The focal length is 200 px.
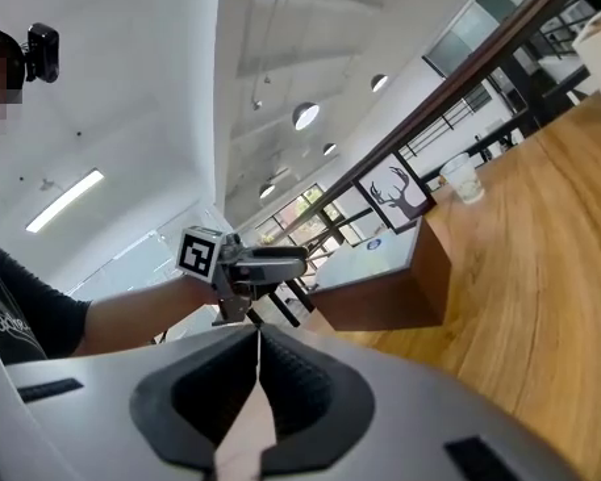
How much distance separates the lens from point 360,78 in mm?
4723

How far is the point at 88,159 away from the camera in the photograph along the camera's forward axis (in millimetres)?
1770

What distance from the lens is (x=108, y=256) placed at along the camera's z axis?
7.793ft

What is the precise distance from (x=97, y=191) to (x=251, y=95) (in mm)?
3370

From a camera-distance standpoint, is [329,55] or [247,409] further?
[329,55]

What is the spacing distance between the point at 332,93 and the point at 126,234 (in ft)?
20.702

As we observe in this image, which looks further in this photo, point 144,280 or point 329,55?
point 329,55

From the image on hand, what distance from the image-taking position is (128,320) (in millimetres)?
239

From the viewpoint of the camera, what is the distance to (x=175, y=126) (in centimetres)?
239.1

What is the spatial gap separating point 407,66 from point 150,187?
6662 mm

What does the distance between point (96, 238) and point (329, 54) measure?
6313 mm

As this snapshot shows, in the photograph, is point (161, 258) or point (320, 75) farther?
point (320, 75)

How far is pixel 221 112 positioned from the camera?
1541mm

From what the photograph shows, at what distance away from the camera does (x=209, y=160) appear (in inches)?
90.79

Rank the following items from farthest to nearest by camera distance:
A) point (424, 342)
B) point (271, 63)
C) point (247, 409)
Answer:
point (271, 63), point (247, 409), point (424, 342)

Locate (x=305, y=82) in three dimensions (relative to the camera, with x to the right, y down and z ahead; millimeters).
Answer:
(290, -3703, 3923)

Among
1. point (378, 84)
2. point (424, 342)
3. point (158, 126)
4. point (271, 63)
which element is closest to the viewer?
point (424, 342)

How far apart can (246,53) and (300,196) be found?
15.273 feet

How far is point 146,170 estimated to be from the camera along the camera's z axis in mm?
2767

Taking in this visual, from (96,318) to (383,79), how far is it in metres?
6.342

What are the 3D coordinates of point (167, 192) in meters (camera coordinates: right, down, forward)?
(-2.453, -0.895, 3.082)

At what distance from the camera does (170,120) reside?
2342mm

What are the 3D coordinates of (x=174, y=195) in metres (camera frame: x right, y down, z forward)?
(-2.325, -0.843, 3.127)
